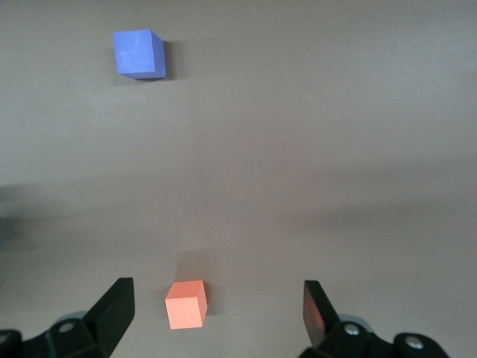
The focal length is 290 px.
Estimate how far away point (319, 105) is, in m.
0.50
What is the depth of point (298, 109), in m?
0.50
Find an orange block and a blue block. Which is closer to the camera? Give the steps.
Orange block: at (186, 302), depth: about 51.9 cm
Blue block: at (138, 48), depth: about 43.3 cm
Depths: 43.3 < 51.9
Closer to the camera: blue block
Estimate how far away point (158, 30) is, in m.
0.48
